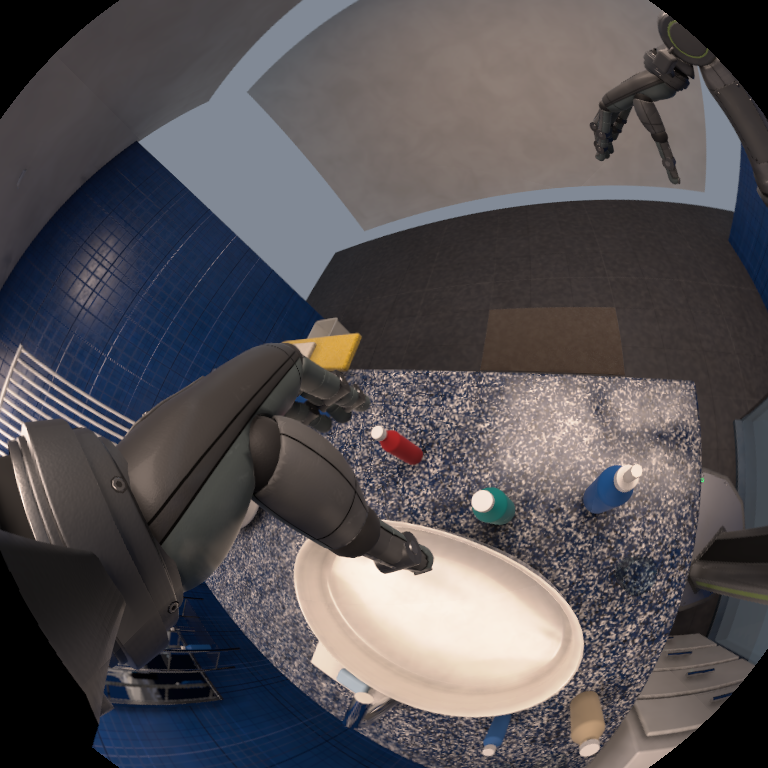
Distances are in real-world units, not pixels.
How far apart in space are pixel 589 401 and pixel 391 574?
1.943 feet

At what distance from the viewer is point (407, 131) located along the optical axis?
213.3cm

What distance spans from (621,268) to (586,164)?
58.10 inches

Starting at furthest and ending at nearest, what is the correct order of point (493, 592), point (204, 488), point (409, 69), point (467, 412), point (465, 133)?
point (465, 133)
point (409, 69)
point (467, 412)
point (493, 592)
point (204, 488)

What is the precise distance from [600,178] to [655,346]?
2.145 meters

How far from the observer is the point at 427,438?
0.688 m

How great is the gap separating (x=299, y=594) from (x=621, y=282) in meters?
2.335

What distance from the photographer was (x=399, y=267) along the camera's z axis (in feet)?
8.883

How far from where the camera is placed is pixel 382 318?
2.426 metres

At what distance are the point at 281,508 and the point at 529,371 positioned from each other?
65.51 inches

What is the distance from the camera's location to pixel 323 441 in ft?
0.313

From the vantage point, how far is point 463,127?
191.3cm

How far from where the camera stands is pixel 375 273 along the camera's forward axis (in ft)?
9.468

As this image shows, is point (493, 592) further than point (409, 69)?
No

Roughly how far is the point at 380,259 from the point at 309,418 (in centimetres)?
312.6

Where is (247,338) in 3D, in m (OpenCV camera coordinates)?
(-1.174, -0.391, 2.202)

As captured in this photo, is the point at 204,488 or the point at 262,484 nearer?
the point at 204,488

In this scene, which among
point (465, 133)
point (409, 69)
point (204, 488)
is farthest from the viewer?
point (465, 133)

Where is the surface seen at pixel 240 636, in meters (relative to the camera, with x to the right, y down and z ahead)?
(-1.065, 1.875, 1.286)

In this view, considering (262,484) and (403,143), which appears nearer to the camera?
(262,484)

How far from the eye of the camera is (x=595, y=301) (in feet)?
4.674

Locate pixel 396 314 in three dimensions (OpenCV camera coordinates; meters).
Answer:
(0.107, -0.595, 2.354)

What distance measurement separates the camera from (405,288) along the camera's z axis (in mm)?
2475
